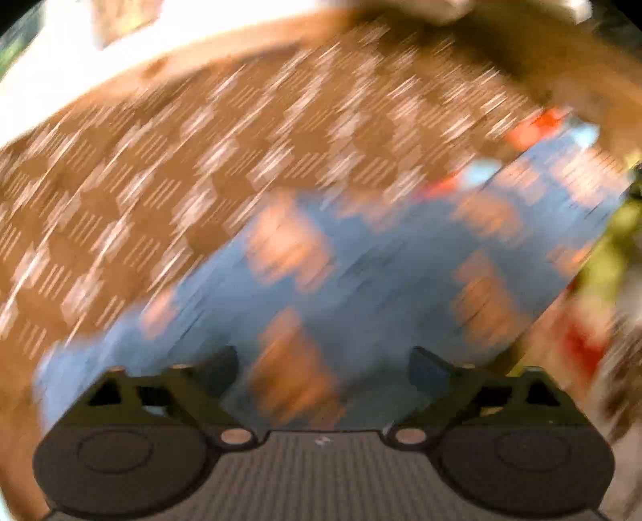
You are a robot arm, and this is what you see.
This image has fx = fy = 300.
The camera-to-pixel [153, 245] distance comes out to 10.4 in.
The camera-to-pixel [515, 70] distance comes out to 15.2 in.
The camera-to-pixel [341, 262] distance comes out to 9.2 in.
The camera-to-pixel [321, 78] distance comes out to 16.0 in.
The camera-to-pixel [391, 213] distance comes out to 10.1 in.
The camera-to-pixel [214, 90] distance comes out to 14.3 in.
